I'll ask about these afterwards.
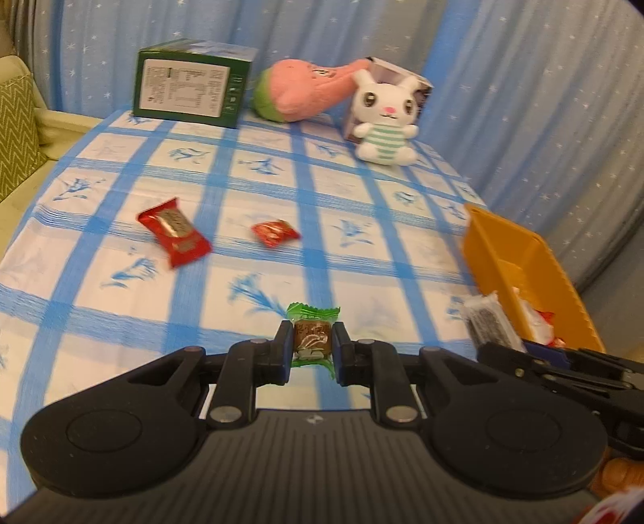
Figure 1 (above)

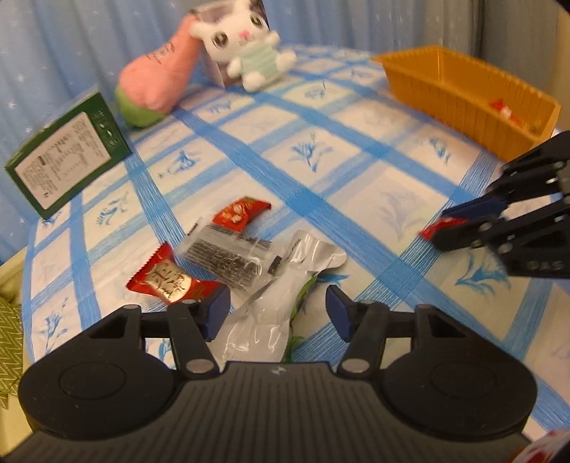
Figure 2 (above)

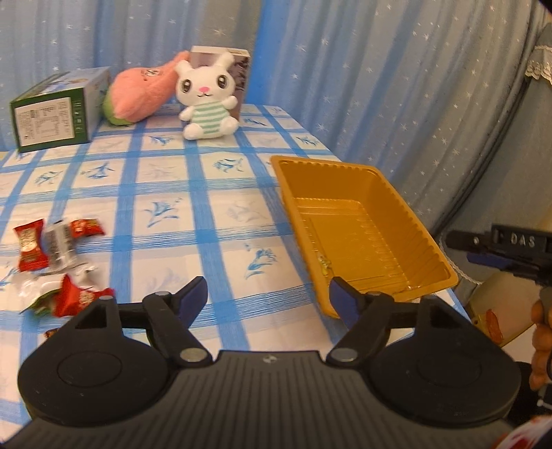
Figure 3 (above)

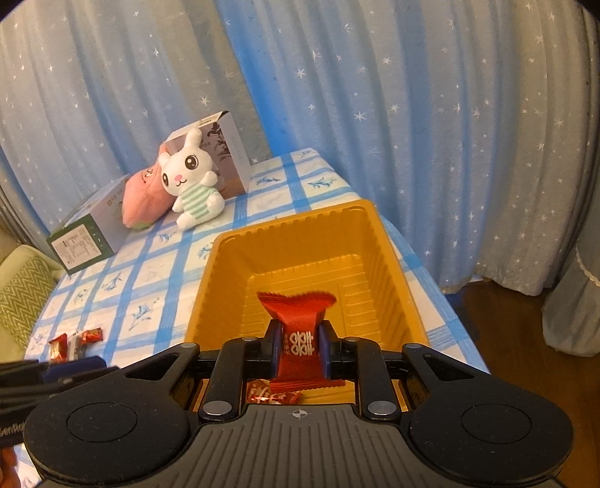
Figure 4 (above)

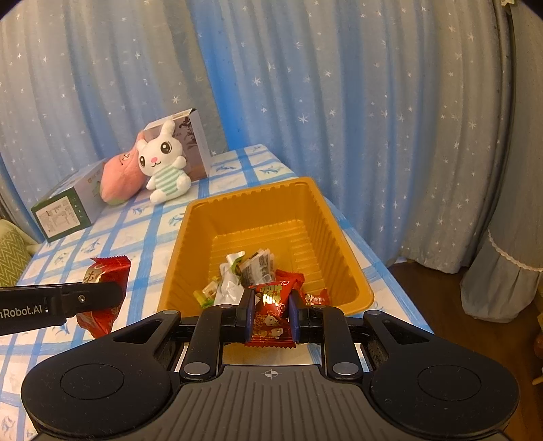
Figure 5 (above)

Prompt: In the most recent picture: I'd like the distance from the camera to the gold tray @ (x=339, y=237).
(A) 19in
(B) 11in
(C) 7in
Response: (B)

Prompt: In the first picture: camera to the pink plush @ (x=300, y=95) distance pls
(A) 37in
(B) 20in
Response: (B)

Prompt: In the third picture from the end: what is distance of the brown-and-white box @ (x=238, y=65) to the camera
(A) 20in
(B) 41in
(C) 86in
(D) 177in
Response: (A)

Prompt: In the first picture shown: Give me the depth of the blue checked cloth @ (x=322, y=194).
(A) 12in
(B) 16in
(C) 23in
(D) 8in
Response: (B)

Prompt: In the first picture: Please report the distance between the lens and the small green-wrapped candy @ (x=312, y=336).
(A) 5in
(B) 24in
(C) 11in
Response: (A)

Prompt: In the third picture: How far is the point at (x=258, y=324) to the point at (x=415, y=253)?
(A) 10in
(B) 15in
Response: (A)

